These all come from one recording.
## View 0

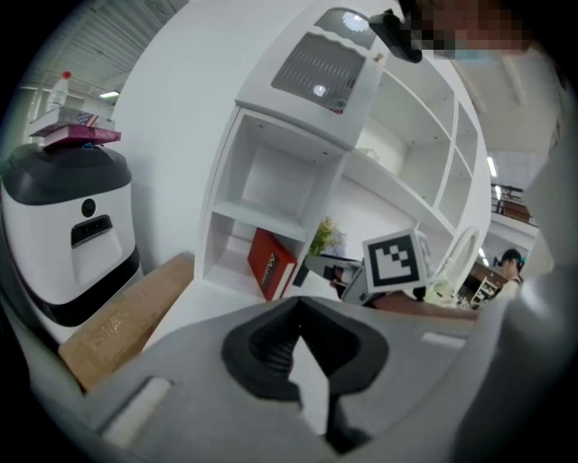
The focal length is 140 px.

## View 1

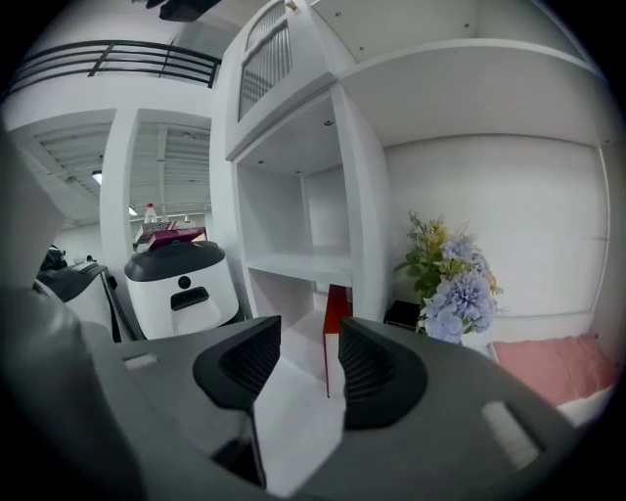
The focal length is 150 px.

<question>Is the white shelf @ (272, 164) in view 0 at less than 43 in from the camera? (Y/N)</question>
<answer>Y</answer>
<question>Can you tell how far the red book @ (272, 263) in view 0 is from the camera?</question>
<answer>15.5 in</answer>
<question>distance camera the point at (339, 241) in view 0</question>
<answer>17.7 in</answer>
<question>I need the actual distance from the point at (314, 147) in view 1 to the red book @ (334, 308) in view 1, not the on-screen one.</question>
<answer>12.6 in</answer>
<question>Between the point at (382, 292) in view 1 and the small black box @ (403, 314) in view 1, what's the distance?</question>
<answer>4.6 in</answer>
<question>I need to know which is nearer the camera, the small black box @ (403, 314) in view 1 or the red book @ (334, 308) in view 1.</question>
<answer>The red book</answer>
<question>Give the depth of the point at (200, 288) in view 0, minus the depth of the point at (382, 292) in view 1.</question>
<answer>4.6 in</answer>
